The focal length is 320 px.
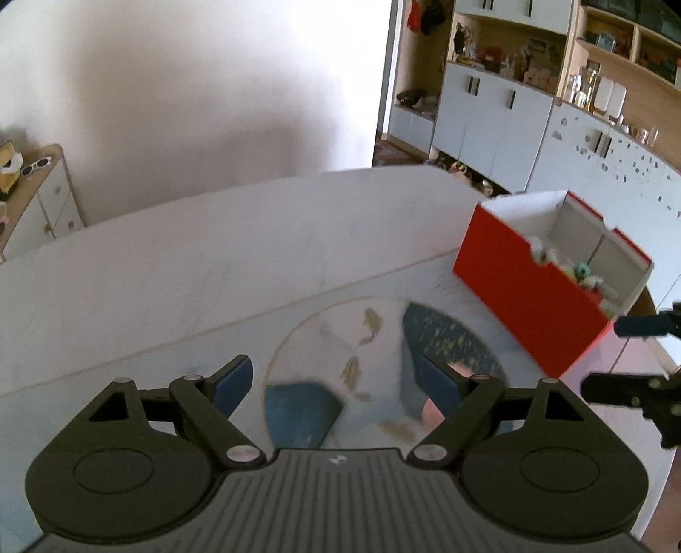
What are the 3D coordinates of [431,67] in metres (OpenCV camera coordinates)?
(0.876, -2.023, 2.380)

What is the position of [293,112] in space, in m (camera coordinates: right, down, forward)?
(-0.167, -0.642, 1.063)

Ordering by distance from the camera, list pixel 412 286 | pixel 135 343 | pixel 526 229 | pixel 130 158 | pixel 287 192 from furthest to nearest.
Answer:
1. pixel 130 158
2. pixel 287 192
3. pixel 526 229
4. pixel 412 286
5. pixel 135 343

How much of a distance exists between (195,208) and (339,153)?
0.963 m

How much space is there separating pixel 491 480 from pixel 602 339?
1.458 feet

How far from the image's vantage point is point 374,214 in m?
0.488

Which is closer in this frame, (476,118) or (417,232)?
(417,232)

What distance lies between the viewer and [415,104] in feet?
8.194

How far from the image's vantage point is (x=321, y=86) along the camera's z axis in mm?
1036

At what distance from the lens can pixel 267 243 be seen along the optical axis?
412 mm

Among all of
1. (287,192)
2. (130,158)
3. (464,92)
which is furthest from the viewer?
(464,92)

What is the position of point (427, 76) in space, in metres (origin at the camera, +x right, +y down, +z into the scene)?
(0.856, -1.963, 2.468)

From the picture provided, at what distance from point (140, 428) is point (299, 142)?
1253 mm

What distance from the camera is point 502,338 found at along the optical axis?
0.325 metres

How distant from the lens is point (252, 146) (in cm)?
108.0

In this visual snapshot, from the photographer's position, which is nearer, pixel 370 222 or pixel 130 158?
pixel 370 222

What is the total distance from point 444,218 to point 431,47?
282.6 cm

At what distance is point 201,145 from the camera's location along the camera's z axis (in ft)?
3.201

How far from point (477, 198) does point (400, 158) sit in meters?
2.297

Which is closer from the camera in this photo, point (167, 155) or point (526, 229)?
point (526, 229)

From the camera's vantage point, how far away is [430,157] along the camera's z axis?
2.530 metres

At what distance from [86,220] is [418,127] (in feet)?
8.567

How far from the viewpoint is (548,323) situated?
0.907 feet
